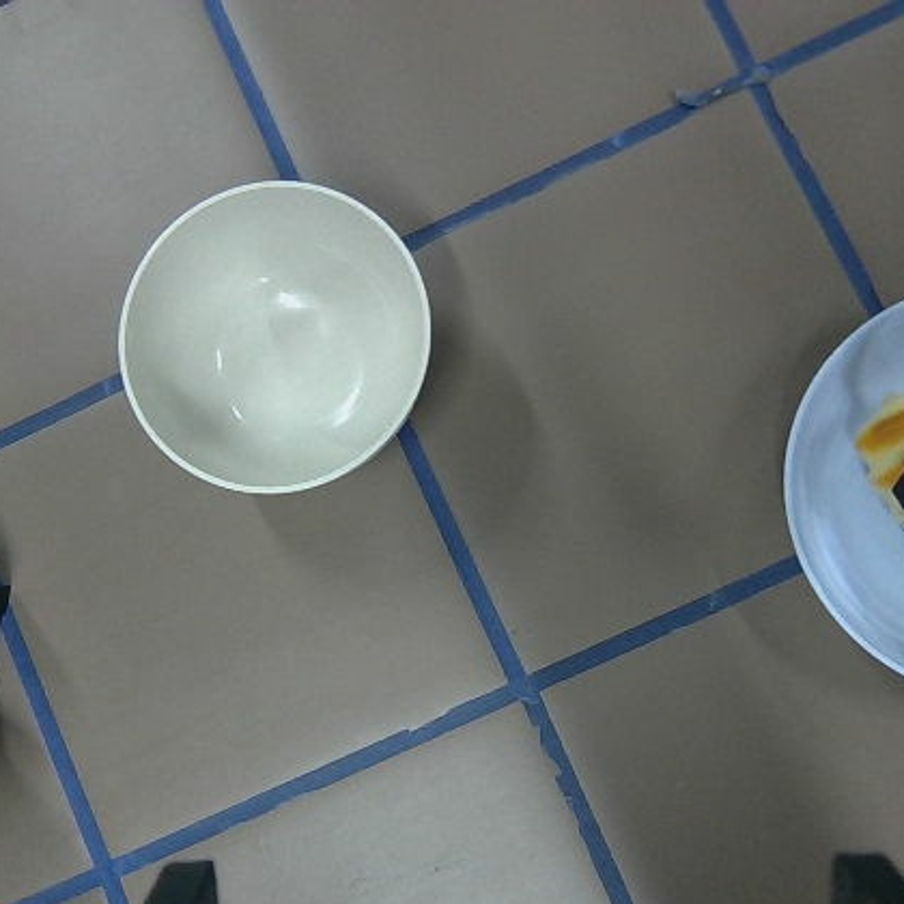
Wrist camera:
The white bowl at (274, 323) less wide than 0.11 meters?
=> No.
